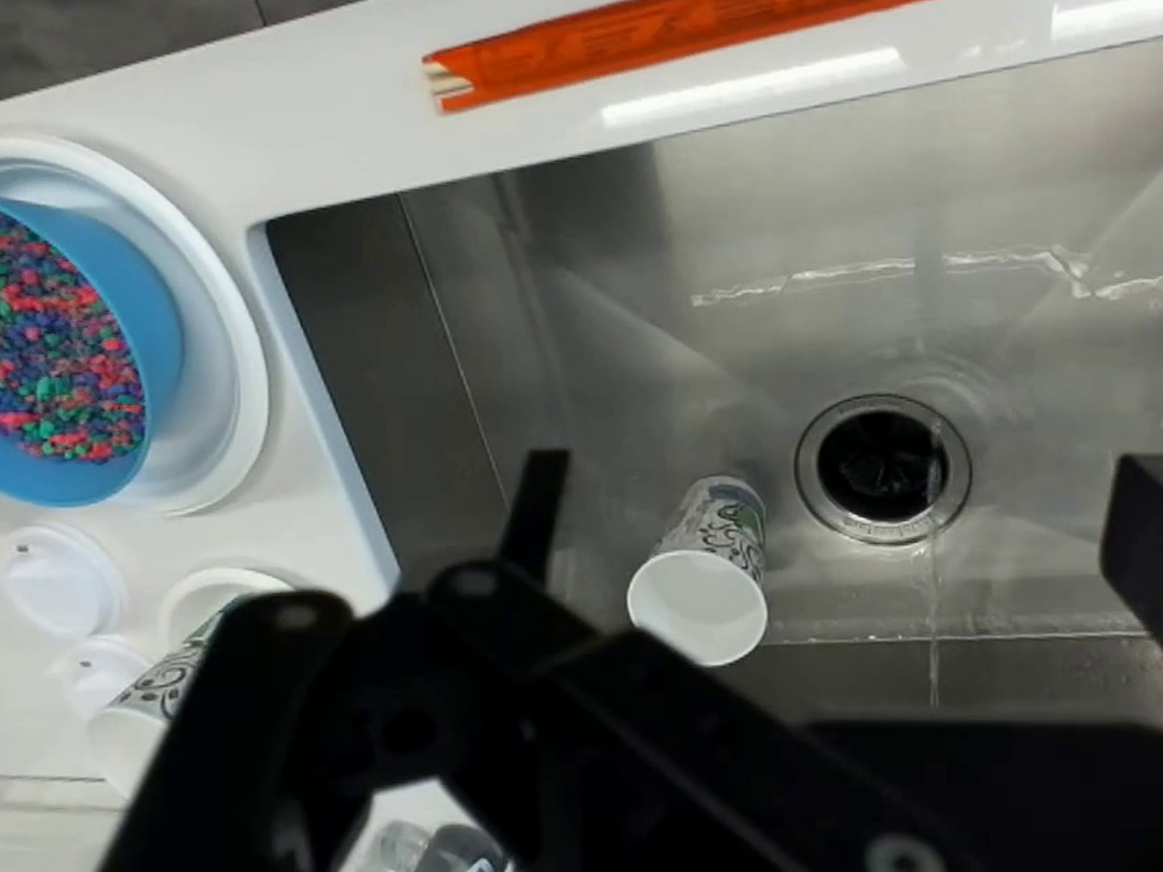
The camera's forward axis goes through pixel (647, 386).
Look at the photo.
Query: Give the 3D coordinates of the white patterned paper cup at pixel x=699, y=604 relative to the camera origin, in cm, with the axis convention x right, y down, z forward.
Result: (3.2, 13.9, 63.3)
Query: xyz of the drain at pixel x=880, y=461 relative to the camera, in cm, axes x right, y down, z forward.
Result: (15.6, 5.1, 67.3)
